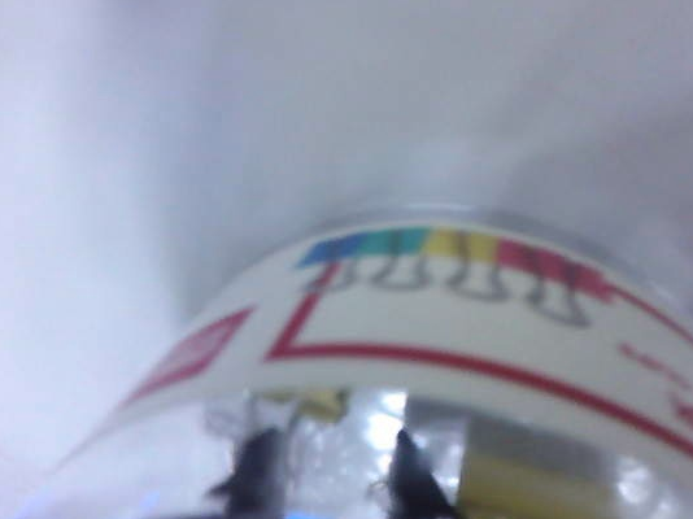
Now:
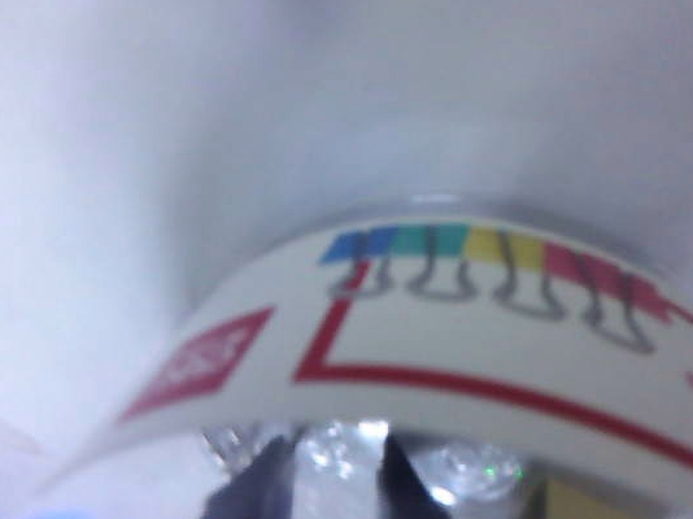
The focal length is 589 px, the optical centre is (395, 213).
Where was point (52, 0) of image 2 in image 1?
out of view
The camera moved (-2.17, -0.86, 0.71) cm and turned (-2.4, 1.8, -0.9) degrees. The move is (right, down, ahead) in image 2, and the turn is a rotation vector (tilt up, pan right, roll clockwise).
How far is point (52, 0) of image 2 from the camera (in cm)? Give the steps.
In image 1: out of view, so can't triangulate
Depth ≈ 8.1 cm
